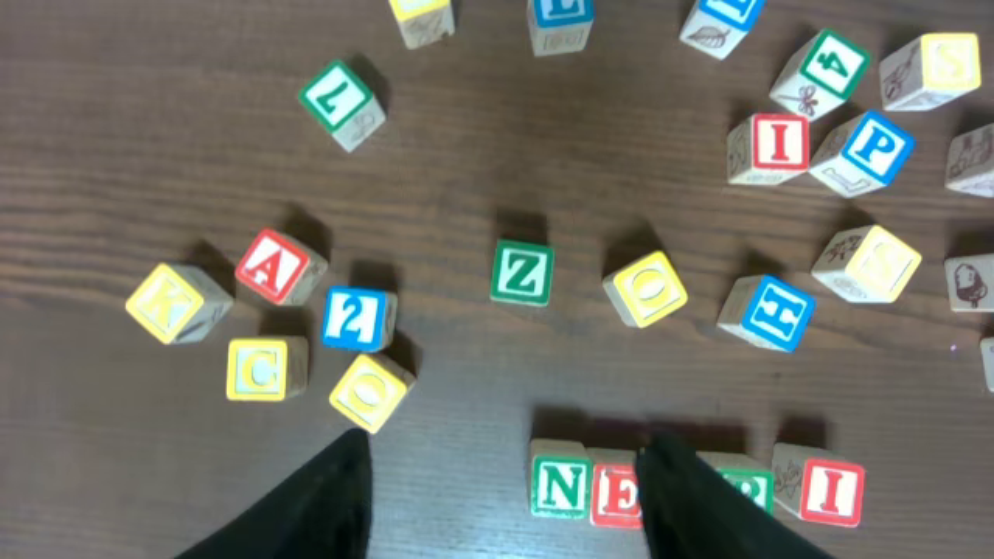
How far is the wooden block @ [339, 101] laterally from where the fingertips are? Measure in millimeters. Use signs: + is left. +83
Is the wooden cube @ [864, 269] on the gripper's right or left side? right
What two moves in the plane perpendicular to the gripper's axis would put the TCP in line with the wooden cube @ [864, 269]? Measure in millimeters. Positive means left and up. -187, -35
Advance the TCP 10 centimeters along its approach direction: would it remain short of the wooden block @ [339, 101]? yep
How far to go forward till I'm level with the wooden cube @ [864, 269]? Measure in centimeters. 16.2
